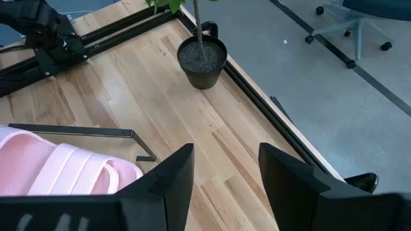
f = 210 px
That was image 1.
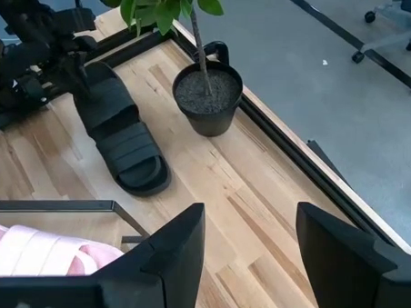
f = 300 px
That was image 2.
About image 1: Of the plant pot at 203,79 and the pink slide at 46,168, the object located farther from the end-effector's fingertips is the plant pot.
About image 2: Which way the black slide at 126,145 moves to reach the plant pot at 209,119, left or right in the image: right.
